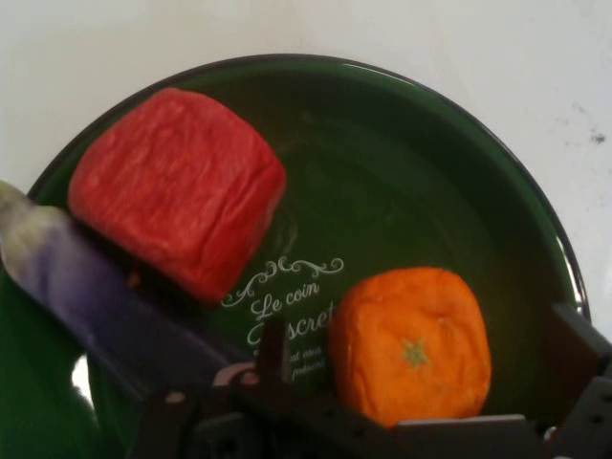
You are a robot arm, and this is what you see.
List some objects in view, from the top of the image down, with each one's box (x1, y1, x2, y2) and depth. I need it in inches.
1. green plate: [0, 55, 588, 459]; 9.6 in
2. purple toy eggplant: [0, 181, 251, 401]; 8.0 in
3. orange toy fruit: [330, 268, 492, 426]; 7.4 in

